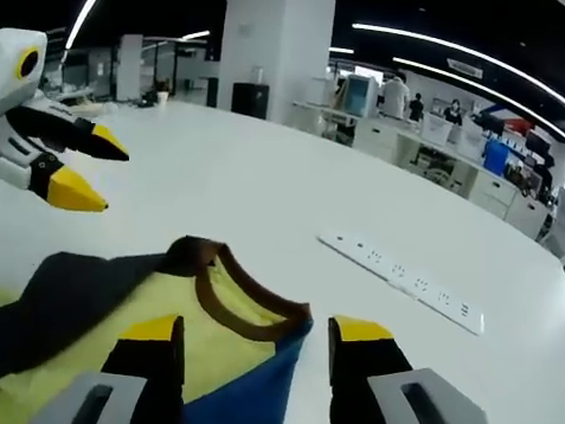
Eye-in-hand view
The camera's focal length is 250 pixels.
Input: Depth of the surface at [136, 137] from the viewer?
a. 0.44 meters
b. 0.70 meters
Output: b.
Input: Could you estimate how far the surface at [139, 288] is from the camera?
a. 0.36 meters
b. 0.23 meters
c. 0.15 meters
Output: b.
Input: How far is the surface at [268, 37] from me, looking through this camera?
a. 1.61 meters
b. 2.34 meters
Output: b.
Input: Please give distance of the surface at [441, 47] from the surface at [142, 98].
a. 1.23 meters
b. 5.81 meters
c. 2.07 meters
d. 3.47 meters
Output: b.
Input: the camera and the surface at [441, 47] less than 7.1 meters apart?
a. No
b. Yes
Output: b.
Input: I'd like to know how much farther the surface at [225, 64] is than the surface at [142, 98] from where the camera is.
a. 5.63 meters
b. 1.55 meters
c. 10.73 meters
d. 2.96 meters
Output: b.
